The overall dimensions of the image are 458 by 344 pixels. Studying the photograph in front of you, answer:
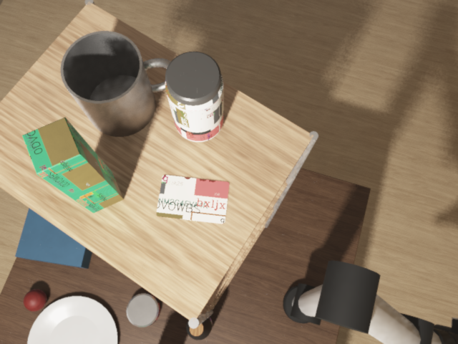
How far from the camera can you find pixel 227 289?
121.1 cm

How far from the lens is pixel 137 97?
1.679 feet

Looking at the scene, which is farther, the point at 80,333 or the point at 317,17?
the point at 317,17

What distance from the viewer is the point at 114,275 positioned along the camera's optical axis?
121.8cm

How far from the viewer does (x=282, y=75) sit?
6.803 feet

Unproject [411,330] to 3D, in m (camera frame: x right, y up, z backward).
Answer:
(0.302, -0.262, -0.732)

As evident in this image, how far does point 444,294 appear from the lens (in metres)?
1.799

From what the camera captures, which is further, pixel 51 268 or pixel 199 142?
pixel 51 268

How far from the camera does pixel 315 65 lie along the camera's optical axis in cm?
209.1

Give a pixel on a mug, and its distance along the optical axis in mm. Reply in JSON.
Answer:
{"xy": [107, 78], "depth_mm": 600}

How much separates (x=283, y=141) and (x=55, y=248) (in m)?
0.828

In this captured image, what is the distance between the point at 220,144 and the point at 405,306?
1.519m

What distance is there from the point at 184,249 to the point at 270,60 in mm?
1694

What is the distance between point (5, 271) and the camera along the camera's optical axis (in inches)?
71.13

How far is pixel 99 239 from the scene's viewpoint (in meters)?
0.542

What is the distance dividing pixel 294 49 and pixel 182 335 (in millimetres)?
1453

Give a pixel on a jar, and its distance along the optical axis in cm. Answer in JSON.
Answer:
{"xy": [195, 95], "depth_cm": 46.4}

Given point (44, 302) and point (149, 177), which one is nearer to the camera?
point (149, 177)

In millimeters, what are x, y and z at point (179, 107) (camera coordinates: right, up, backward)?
(-53, 70, -482)
